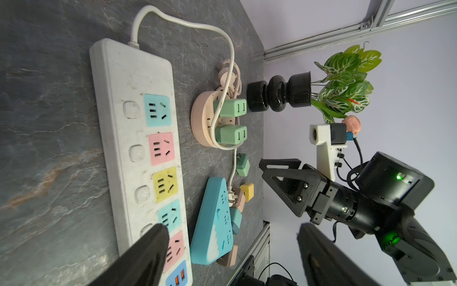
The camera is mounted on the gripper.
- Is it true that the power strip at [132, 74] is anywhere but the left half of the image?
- No.
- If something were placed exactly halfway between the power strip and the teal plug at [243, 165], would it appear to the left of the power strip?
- No.
